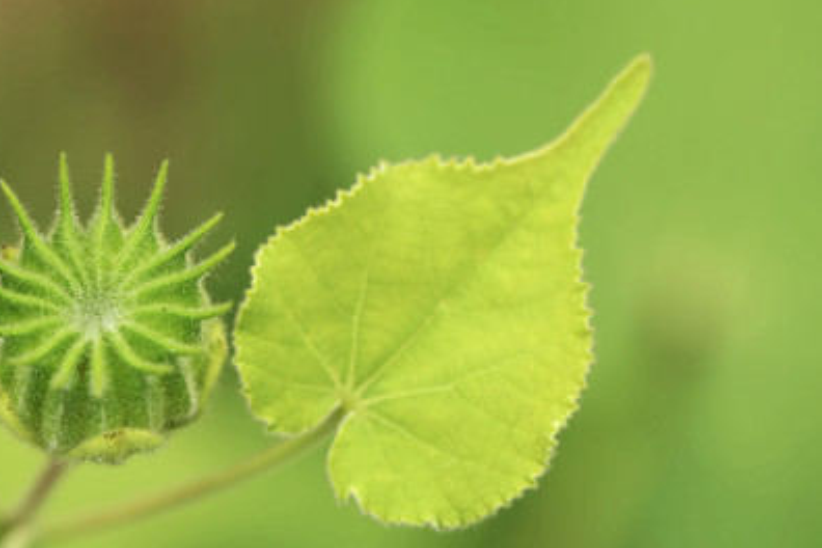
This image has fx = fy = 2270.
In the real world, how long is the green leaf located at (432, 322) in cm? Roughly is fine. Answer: 4cm
